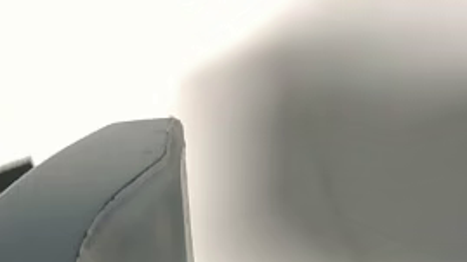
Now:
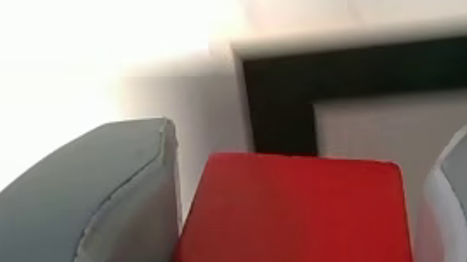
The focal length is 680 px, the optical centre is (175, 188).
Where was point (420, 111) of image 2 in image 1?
out of view
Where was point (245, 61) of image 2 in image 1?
out of view
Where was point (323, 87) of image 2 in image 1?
out of view
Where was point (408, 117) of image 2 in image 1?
out of view
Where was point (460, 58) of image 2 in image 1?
out of view
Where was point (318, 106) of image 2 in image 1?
out of view
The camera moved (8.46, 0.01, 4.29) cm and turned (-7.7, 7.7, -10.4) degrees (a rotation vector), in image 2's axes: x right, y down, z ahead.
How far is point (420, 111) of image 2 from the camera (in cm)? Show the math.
Match in image 1: out of view, so can't triangulate
Estimated depth ≈ 16.5 cm
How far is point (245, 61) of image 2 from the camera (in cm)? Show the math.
Match in image 1: out of view, so can't triangulate
Estimated depth ≈ 16.4 cm
